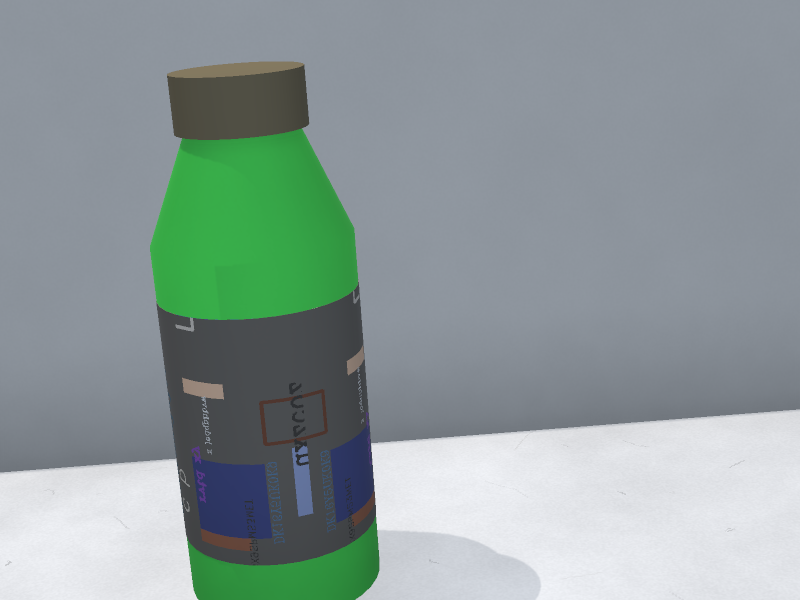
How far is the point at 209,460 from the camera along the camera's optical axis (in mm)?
264

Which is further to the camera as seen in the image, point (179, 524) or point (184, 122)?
point (179, 524)

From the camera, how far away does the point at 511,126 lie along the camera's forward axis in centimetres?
35.2

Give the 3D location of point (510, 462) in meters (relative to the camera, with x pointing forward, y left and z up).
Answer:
(0.347, -0.033, -0.048)

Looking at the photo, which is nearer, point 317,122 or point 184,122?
point 184,122

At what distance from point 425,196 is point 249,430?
122mm

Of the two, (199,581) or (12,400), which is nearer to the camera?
(199,581)

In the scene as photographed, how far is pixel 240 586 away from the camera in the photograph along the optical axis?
271 millimetres

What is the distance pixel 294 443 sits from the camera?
0.855 ft

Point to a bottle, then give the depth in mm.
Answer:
(263, 345), 253 mm

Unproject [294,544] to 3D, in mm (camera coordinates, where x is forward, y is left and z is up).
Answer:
(267, 24, -55)

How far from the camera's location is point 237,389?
256mm

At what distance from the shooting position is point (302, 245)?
0.824ft

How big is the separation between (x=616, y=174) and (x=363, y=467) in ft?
0.44

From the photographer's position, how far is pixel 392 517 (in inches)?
12.55

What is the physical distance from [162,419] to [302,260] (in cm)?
14.1

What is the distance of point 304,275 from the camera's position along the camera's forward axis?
0.25 meters

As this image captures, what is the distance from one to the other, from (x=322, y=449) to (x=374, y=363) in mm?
108
